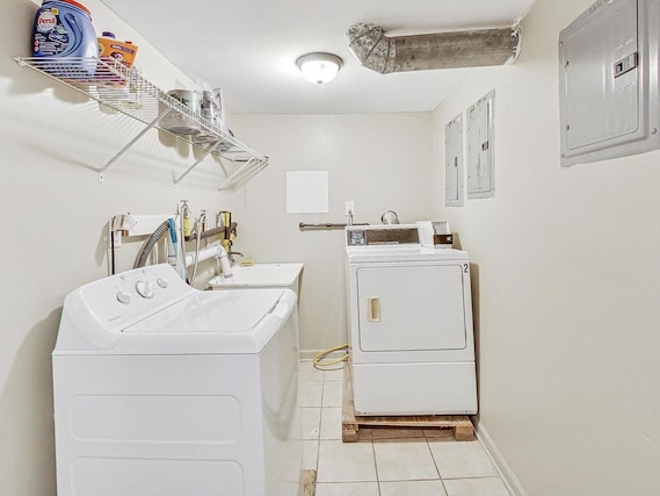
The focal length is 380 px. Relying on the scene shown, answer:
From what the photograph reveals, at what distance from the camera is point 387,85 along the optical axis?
2.66 metres

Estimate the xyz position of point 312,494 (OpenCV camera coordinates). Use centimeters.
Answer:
(-8, 116, 182)

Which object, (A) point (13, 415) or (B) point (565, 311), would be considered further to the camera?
(B) point (565, 311)

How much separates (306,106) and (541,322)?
2.35 m

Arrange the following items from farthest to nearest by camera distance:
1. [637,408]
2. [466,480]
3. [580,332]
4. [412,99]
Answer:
[412,99] > [466,480] > [580,332] > [637,408]

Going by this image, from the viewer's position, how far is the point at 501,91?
6.34ft

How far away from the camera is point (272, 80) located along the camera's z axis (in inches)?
99.0

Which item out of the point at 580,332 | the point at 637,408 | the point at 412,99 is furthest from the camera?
the point at 412,99

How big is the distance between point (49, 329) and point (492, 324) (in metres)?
1.98

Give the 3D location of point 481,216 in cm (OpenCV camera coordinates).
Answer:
(88, -18, 223)

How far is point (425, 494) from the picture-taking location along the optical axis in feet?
6.02

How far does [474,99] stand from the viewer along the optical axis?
2.33 metres

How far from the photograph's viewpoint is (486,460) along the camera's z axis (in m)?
2.07

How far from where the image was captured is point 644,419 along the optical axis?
1039 mm

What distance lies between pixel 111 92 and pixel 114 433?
1150 mm

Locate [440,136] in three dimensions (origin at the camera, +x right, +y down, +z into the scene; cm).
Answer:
(90, -91, 314)

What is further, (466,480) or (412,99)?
(412,99)

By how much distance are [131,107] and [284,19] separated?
0.78m

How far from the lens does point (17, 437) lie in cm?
110

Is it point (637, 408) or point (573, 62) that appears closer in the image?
point (637, 408)

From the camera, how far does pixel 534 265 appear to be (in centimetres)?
162

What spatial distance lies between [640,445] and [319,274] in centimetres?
259

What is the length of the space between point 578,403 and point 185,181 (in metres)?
2.23
